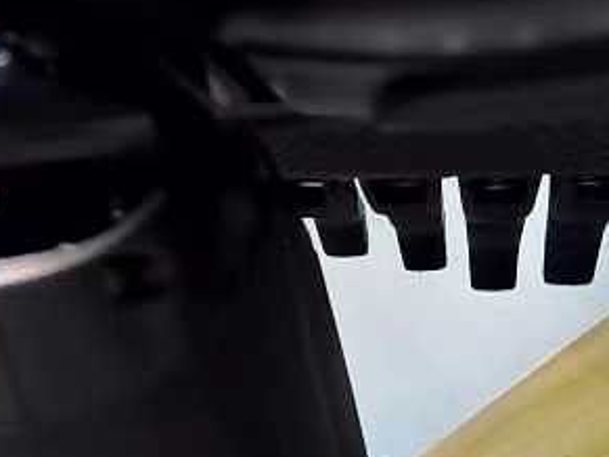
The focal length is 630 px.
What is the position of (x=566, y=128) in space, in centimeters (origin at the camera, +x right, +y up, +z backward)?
(2.6, 1.0, -6.2)

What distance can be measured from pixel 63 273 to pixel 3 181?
0.040ft

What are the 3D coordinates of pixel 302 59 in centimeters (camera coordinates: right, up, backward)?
(0.0, 1.4, -5.6)

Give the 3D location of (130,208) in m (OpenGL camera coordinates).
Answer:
(-0.014, 0.001, -0.056)

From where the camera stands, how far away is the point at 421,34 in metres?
0.052

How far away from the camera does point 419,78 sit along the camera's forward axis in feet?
0.183

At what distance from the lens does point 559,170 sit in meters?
0.071

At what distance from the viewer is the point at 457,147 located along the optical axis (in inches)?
2.61

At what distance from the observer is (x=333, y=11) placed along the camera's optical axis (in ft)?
0.168

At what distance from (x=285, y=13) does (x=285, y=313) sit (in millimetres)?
26

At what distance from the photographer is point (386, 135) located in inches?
2.53

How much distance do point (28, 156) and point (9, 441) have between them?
0.075ft

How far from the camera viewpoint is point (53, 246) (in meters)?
0.057

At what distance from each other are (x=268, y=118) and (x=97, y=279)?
22mm

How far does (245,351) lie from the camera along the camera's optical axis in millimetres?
58

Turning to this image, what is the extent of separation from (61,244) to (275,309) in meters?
0.018

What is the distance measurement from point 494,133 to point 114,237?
37 mm

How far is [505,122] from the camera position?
61mm
